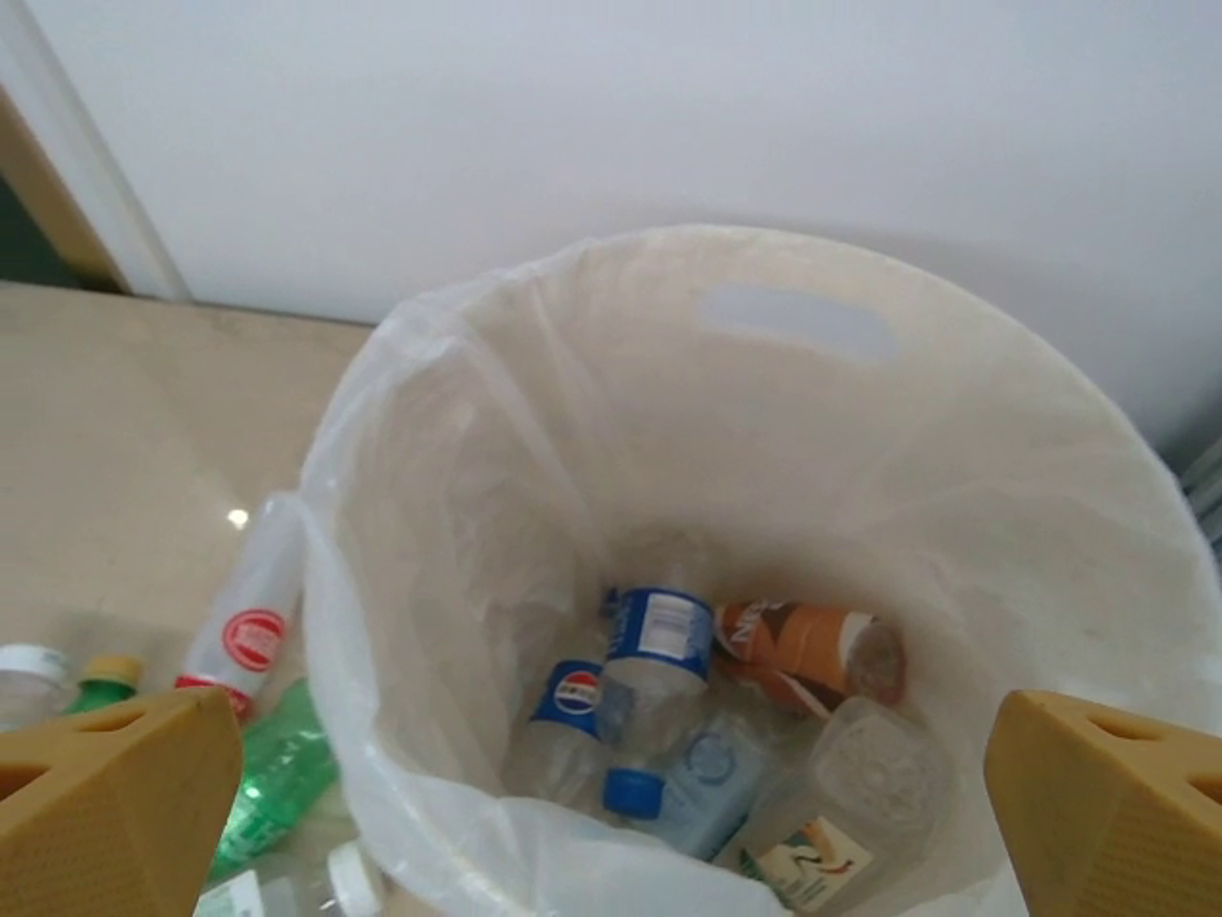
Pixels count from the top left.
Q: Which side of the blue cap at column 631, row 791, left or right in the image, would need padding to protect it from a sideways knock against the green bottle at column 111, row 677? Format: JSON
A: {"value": "left"}
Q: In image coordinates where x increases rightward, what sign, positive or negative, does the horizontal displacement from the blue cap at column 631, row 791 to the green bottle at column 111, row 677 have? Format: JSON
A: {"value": "negative"}
